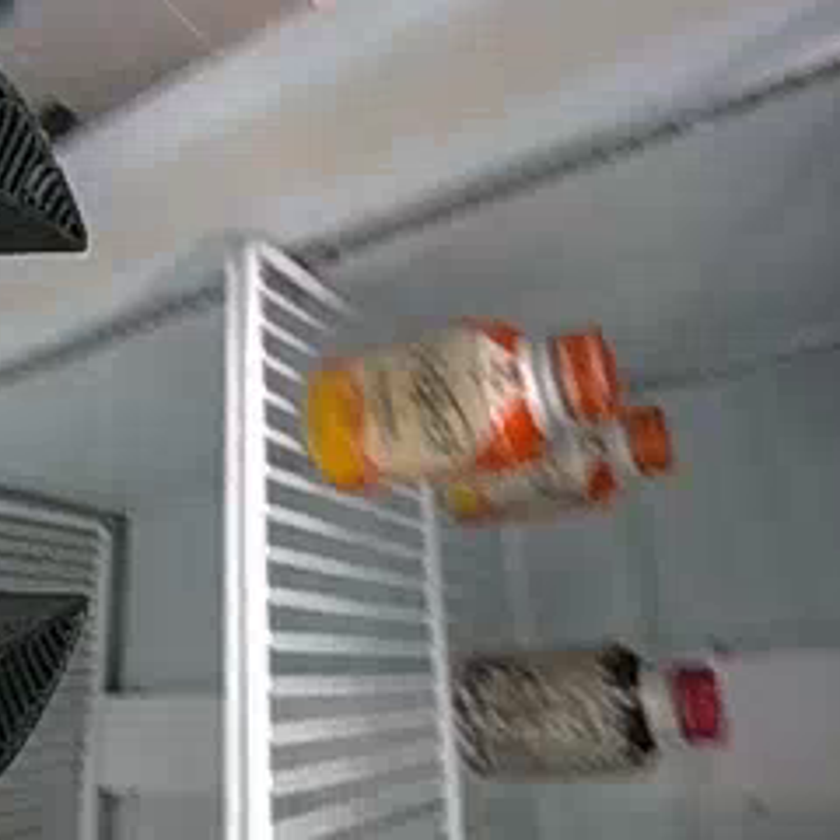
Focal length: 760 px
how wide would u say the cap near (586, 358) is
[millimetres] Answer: 22
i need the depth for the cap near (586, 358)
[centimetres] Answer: 29.4
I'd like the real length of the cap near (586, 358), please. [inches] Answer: 1.4
